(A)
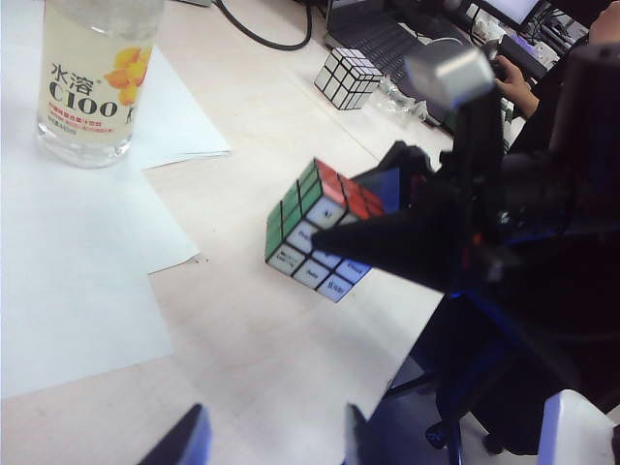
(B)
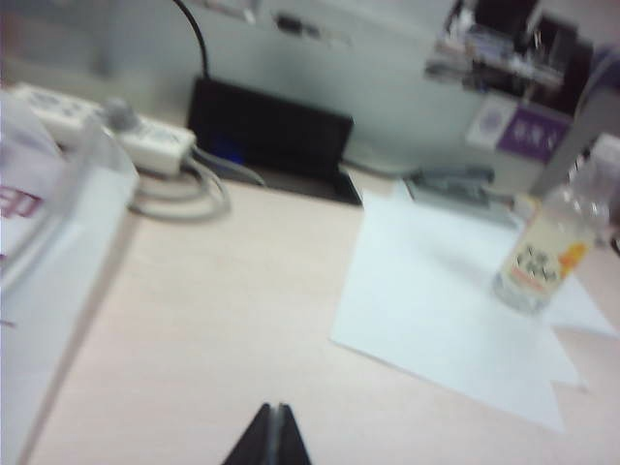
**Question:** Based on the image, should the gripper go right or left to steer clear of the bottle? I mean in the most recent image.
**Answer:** left

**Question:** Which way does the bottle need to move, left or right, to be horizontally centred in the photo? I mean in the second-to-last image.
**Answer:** right

